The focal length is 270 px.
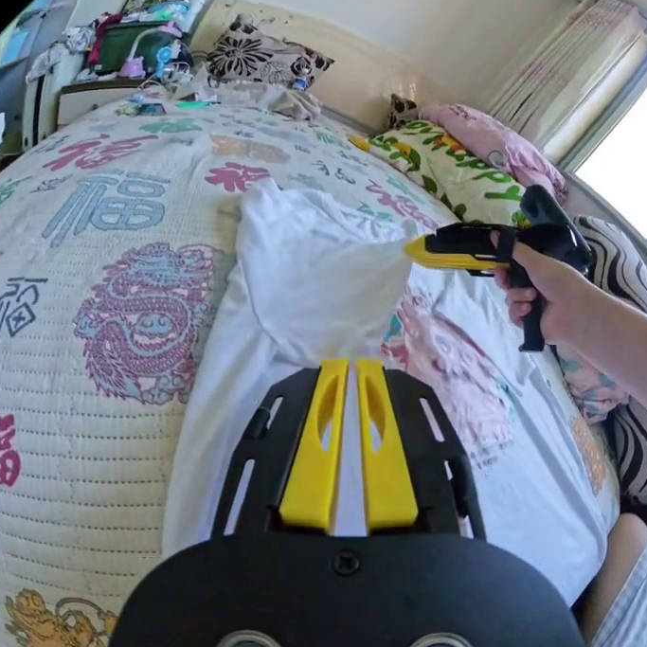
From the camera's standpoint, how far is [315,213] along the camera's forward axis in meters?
0.376

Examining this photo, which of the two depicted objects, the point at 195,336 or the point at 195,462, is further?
the point at 195,336

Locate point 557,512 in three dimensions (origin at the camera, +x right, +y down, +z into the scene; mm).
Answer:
(278, 221, 184)

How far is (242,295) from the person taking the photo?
22.2cm

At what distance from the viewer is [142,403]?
0.140m

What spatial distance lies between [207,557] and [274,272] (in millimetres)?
235

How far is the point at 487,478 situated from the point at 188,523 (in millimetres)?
252

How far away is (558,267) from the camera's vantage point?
0.151m

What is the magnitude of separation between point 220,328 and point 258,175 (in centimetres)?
33.0

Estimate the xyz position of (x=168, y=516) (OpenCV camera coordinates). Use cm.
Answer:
(-8.5, 9.6, 10.3)

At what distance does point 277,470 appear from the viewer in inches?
2.71

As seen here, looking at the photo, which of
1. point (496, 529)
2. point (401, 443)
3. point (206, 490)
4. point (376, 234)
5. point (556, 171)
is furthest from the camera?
point (556, 171)

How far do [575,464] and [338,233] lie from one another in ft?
1.639

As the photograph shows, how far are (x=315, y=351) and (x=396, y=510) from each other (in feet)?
0.521

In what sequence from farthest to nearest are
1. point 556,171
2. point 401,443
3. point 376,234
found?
1. point 556,171
2. point 376,234
3. point 401,443

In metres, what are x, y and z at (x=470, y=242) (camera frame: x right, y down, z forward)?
(0.119, -0.071, 0.195)

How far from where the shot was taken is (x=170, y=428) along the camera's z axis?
0.451 ft

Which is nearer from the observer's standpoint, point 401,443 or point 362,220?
point 401,443

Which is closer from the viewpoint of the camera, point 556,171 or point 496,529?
point 496,529

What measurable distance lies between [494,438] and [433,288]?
0.221 meters

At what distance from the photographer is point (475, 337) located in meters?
0.333

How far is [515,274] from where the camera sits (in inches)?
7.41

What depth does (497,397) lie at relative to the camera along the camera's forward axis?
0.278 metres
